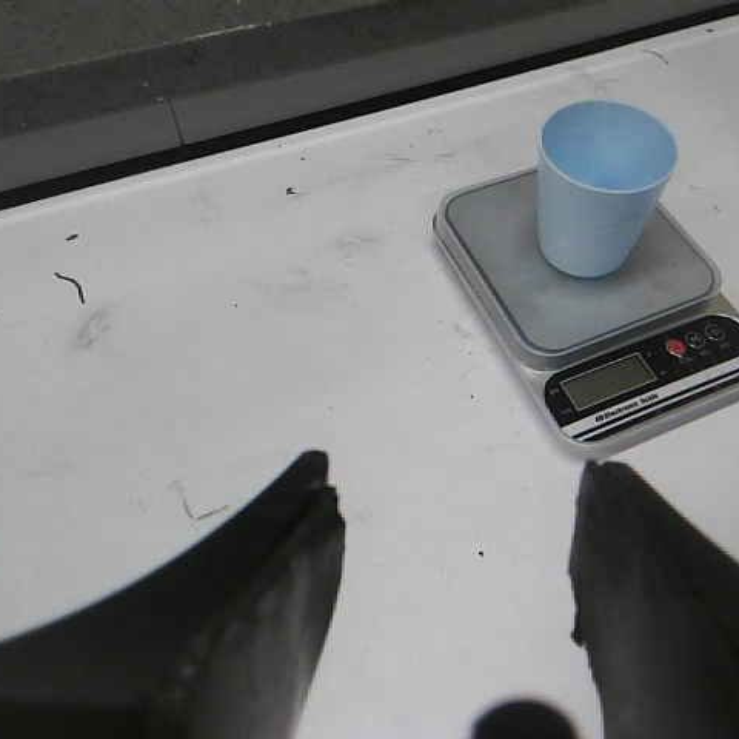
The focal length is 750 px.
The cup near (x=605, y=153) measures 6.8 centimetres across.
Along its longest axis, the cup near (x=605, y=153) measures 9.9 centimetres.
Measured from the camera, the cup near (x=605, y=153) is 45.0 centimetres away.
